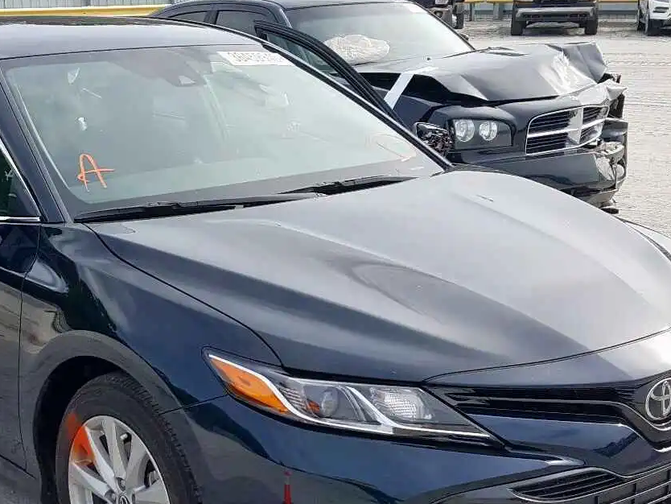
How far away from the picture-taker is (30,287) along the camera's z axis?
3.42 metres

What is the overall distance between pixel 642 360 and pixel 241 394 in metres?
0.99

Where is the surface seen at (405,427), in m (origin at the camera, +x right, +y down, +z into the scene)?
(0.16, 0.41, 2.78)

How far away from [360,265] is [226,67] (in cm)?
148

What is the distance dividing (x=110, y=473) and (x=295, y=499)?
2.29 feet

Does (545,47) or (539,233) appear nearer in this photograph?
(539,233)

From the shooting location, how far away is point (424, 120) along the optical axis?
25.7 ft

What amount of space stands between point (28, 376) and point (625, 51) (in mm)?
21511

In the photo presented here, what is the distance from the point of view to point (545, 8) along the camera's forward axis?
1072 inches

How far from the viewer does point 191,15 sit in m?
9.62

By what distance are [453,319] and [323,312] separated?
1.06ft

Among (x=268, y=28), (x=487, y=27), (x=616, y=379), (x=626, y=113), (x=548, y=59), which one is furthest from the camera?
(x=487, y=27)

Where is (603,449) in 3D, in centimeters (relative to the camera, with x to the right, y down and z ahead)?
(63, 47, 286)

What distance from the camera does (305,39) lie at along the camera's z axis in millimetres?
6893

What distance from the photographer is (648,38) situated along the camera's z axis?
26.8 meters

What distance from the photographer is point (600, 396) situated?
9.49 ft

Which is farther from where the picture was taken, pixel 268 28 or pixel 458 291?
pixel 268 28

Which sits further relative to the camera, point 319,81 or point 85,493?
point 319,81

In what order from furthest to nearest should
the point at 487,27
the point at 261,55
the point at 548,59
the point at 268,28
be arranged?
the point at 487,27 → the point at 548,59 → the point at 268,28 → the point at 261,55

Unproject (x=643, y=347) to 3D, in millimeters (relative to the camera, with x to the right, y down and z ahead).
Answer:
(766, 239, 3047)

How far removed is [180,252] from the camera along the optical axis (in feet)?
10.7

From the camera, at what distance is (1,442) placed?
3.63m

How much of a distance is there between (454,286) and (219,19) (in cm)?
631
